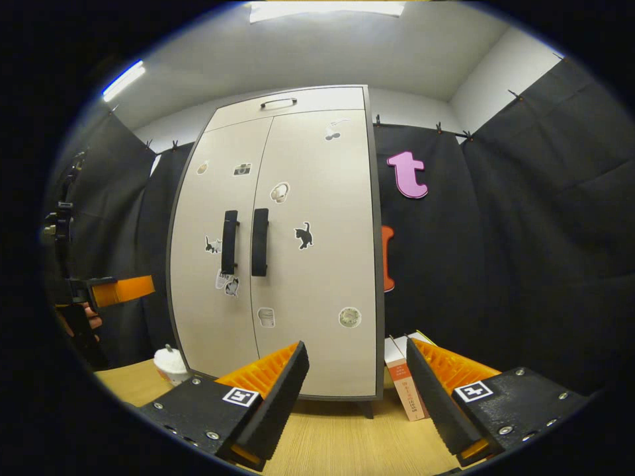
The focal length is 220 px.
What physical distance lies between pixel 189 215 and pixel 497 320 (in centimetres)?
117.9

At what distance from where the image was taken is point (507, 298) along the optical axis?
1.824 feet

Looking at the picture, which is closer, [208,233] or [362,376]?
[362,376]

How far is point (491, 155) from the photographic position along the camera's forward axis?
693mm

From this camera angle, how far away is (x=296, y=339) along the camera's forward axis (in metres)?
0.394

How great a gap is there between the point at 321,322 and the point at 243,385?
0.328 metres

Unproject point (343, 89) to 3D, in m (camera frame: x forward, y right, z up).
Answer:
(0.517, 0.056, 0.538)

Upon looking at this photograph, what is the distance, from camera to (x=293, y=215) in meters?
0.437

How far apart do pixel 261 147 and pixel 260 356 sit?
57.4 centimetres

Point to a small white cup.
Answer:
(169, 363)

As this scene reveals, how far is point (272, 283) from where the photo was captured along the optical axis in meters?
0.420

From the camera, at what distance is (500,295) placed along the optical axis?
59.9 cm

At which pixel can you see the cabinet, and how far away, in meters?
(285, 251), 0.426 meters

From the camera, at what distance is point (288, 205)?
44.3 cm

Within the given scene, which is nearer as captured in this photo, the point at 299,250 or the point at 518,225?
the point at 299,250

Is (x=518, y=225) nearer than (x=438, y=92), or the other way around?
(x=518, y=225)

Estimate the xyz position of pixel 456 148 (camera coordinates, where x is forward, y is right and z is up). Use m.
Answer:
(0.874, 0.726, 0.570)

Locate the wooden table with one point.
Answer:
(338, 443)

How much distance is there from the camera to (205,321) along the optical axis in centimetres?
44.5

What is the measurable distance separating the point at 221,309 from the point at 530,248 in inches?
40.07
